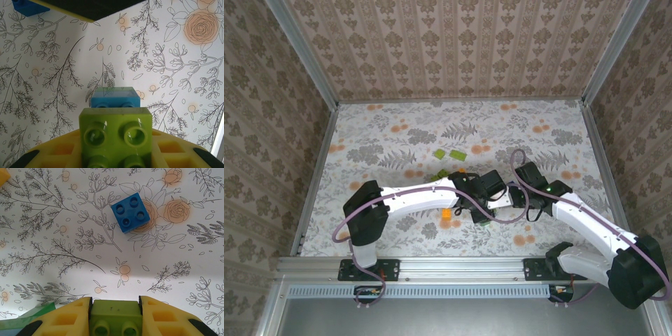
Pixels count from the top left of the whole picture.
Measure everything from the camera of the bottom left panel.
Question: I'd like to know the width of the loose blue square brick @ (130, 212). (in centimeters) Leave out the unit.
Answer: 3

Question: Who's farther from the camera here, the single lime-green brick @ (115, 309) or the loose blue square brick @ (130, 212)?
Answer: loose blue square brick

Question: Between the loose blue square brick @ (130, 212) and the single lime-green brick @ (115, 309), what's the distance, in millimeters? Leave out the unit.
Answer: 99

